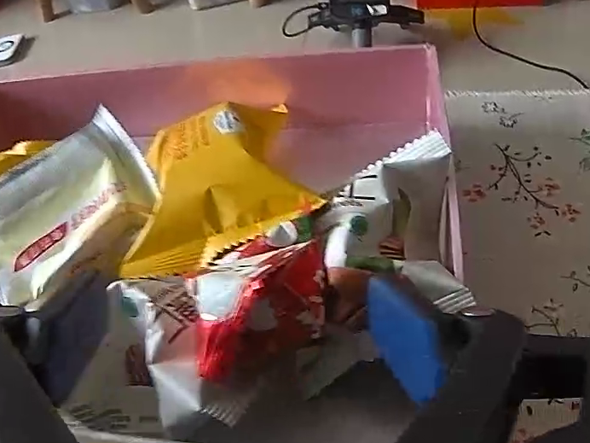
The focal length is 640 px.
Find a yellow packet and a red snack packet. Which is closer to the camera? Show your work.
Yellow packet: pixel (221, 195), depth ≈ 22.0 cm
Red snack packet: pixel (259, 307), depth ≈ 15.9 cm
Comparison: 15.9 < 22.0
Answer: red snack packet
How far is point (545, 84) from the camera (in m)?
0.821
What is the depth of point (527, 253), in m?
0.239
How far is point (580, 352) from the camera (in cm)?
7.7
